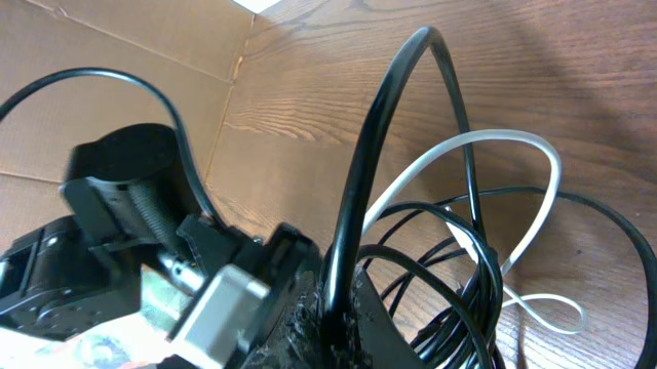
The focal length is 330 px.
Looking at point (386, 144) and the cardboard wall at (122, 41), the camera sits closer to point (386, 144).
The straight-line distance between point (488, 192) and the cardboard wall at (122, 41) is 0.898m.
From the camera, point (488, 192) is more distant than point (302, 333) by 0.253m.
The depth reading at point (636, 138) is 0.242m.
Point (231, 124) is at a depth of 0.926m.
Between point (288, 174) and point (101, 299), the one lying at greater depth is point (288, 174).
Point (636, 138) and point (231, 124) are 0.850m apart.
